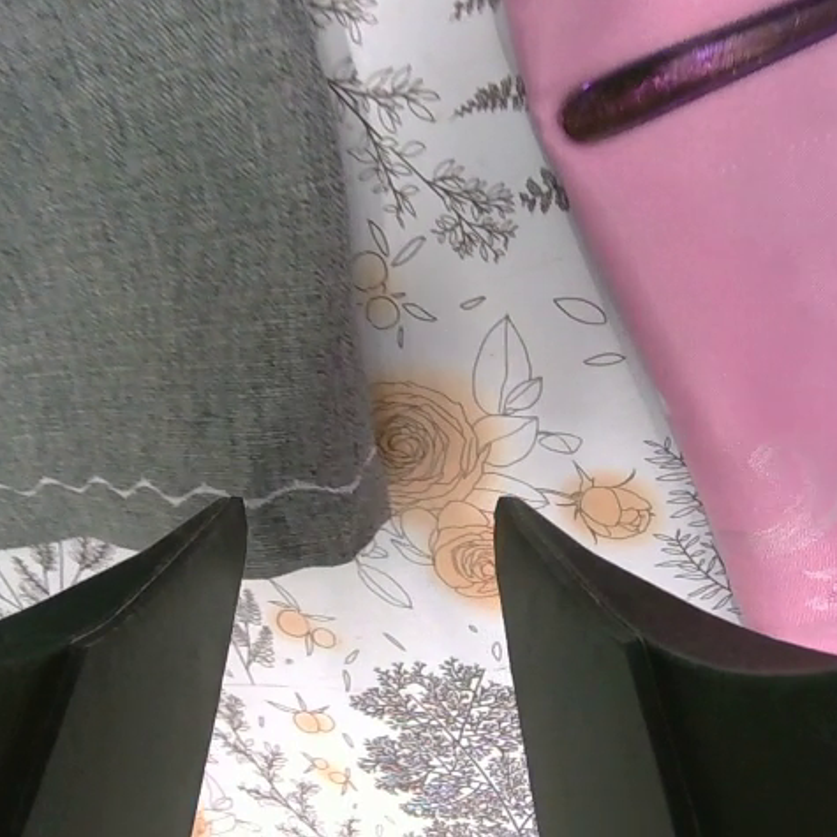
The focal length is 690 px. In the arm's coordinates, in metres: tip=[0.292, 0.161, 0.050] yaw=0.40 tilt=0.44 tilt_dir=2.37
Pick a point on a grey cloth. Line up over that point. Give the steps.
Grey cloth: pixel (81, 332)
Going straight down, the gripper lands at: (395, 434)
Gap right in the image: about -0.082 m
Gap up in the image: about 0.026 m
Image right, in the arm's axes = (cos(yaw), sin(yaw)) = (cos(0.40), sin(0.40)) = (0.921, 0.389)
Image up, in the arm's axes = (-sin(yaw), cos(yaw)) = (-0.389, 0.921)
Move = gap right * image right + gap up * image up = -0.082 * (0.921, 0.389) + 0.026 * (-0.389, 0.921) = (-0.086, -0.008) m
New position = tip + move = (0.292, 0.161) + (-0.086, -0.008) = (0.206, 0.153) m
Length of the move = sqrt((-0.086)^2 + (-0.008)^2) = 0.086 m
Already lined up (within 0.02 m)? 0.086 >= 0.02, so no
